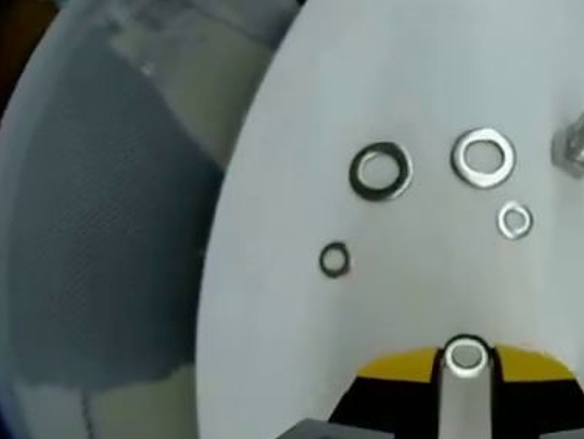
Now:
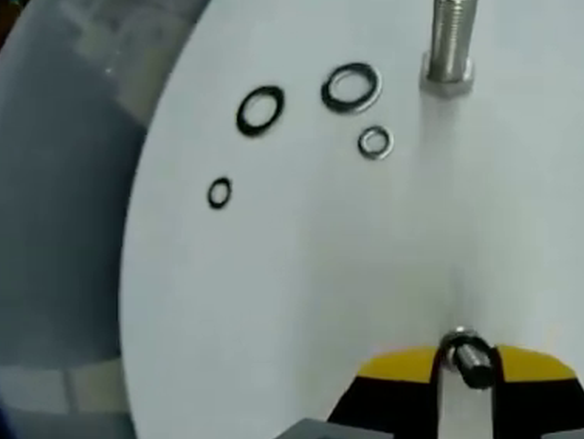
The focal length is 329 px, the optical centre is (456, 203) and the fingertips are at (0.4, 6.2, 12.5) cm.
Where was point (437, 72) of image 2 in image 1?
[572, 152]
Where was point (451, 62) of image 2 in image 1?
out of view
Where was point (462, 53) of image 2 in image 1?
out of view
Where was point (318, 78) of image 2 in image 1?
[442, 143]
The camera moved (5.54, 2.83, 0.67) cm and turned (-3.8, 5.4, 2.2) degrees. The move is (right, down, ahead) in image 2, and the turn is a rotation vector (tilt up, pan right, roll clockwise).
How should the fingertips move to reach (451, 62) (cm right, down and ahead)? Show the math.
Same point in image 1: out of view, so can't triangulate
Estimated depth ~ 15.5 cm
Right of the camera ~ -0.3 cm
Down from the camera ~ -7.1 cm
From the fingertips = (right, down, depth) - fingertips = (-0.3, -7.1, 15.5) - (0.4, 6.2, 12.5) = (-0.7, -13.3, 3.0) cm
If I closed now, would that point be between the fingertips? no
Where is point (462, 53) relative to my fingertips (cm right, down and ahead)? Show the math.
Same point in image 1: out of view, so can't triangulate
Estimated depth ~ 15.0 cm
Right of the camera ~ 0.3 cm
Down from the camera ~ -7.4 cm
From the fingertips = (right, down, depth) - fingertips = (0.3, -7.4, 15.0) - (0.4, 6.2, 12.5) = (-0.1, -13.6, 2.5) cm
If I closed now, would that point be between the fingertips? no
